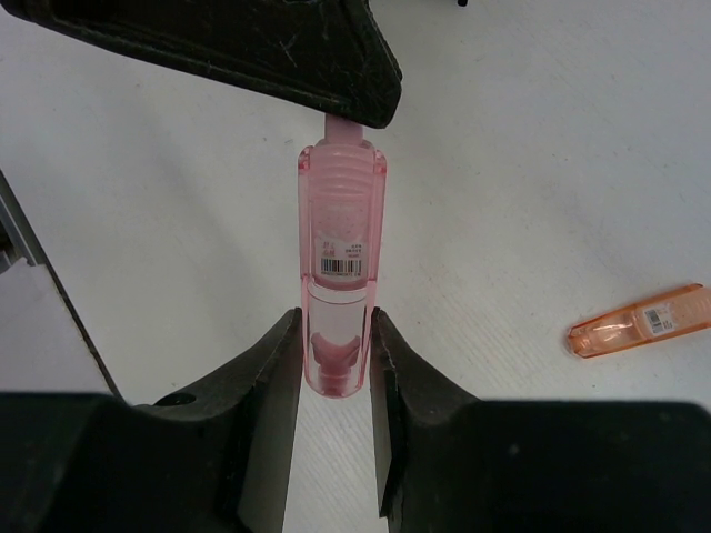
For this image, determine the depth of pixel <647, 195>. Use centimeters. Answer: Roughly 27.9 cm from the viewpoint.
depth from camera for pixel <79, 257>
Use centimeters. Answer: About 32.9 cm.
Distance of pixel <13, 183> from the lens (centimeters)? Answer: I'd say 35.1 cm.
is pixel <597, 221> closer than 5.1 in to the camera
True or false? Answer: False.
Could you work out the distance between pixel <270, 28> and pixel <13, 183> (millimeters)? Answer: approx 360 mm
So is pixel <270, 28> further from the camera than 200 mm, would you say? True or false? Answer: False.
